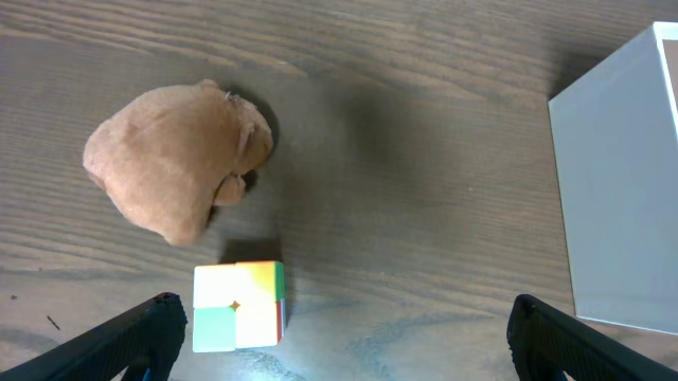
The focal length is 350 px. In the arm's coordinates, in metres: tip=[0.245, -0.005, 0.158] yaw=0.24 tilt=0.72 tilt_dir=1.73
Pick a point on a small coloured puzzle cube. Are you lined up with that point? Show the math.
Small coloured puzzle cube: pixel (238, 289)
Going straight down, the gripper lands at: (323, 293)
Error right in the picture: about -0.052 m
Error up in the picture: about 0.003 m
Picture right, in the arm's axes = (cos(yaw), sin(yaw)) = (cos(0.24), sin(0.24)) = (0.971, 0.238)
Picture up, in the arm's axes = (-sin(yaw), cos(yaw)) = (-0.238, 0.971)
Move = error right * picture right + error up * picture up = -0.052 * (0.971, 0.238) + 0.003 * (-0.238, 0.971) = (-0.051, -0.009) m
Target = tip + move = (0.245, -0.005) + (-0.051, -0.009) = (0.194, -0.014) m
Distance to move = sqrt((-0.051)^2 + (-0.009)^2) = 0.052 m
Lined up (within 0.02 m)? 0.052 >= 0.02, so no
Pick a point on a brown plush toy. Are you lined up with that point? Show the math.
Brown plush toy: pixel (171, 153)
Going straight down, the gripper lands at: (323, 293)
Error right in the picture: about -0.088 m
Error up in the picture: about 0.076 m
Picture right, in the arm's axes = (cos(yaw), sin(yaw)) = (cos(0.24), sin(0.24)) = (0.971, 0.238)
Picture up, in the arm's axes = (-sin(yaw), cos(yaw)) = (-0.238, 0.971)
Move = error right * picture right + error up * picture up = -0.088 * (0.971, 0.238) + 0.076 * (-0.238, 0.971) = (-0.104, 0.053) m
Target = tip + move = (0.245, -0.005) + (-0.104, 0.053) = (0.141, 0.048) m
Distance to move = sqrt((-0.104)^2 + 0.053^2) = 0.117 m
Lined up (within 0.02 m)? 0.117 >= 0.02, so no
